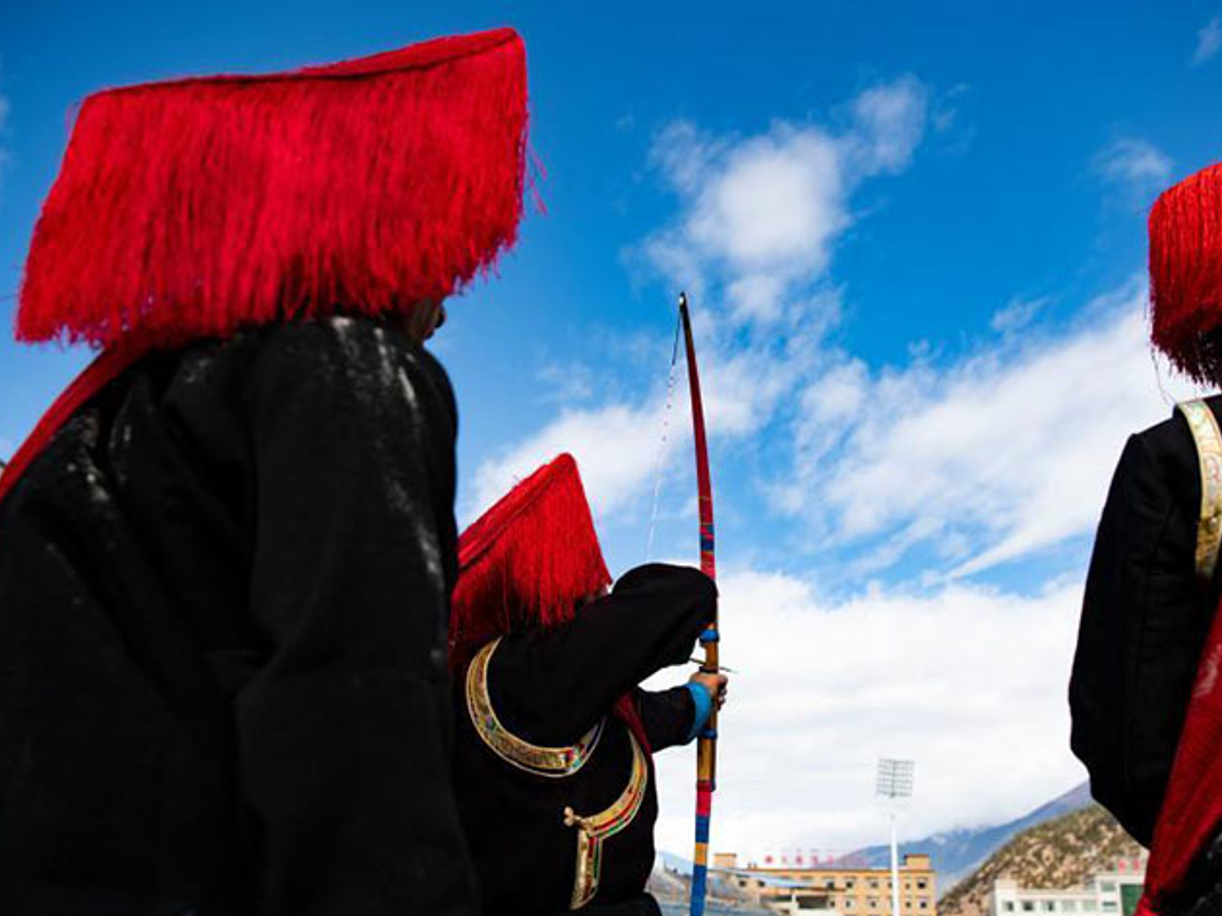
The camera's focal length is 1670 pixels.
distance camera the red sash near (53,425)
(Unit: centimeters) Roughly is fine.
Approximately 124 cm.
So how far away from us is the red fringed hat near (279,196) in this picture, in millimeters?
Maybe 1249 mm.
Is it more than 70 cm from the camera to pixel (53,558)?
yes
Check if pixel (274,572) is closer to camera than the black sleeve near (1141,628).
yes
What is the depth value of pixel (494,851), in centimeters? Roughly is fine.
187 cm.
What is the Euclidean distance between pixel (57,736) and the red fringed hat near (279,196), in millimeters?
Just about 426 mm.
